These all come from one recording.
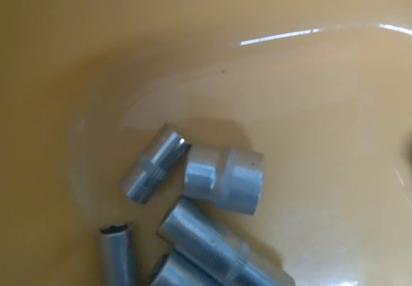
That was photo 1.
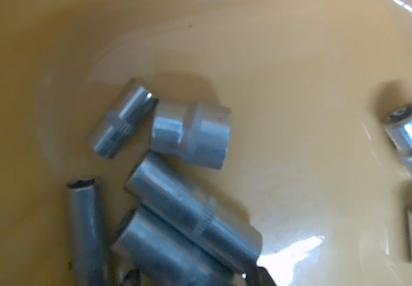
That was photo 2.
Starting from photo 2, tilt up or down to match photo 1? up
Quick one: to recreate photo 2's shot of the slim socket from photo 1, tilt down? yes
